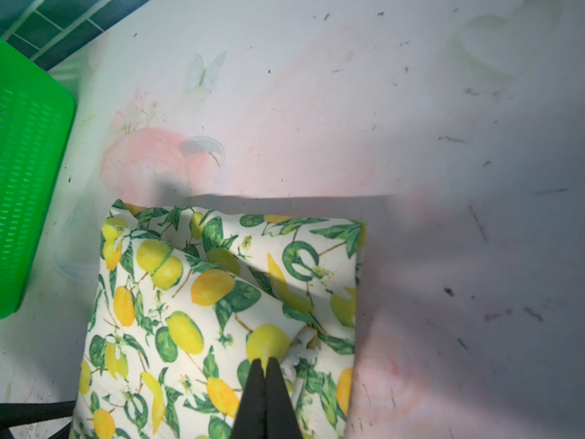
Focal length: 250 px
Query: In the approach direction, what's the distance between the fingertips and the lemon skirt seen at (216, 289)? A rough figure will do. Spell it out.
Result: thirty-five millimetres
Query: To aim straight at the lemon skirt, how far up or down in the gripper's frame should the gripper travel? A rough figure will do. Spell it out.
Result: up eight millimetres
Query: Should the end effector go left or right so it's aligned with the lemon skirt?
Result: left
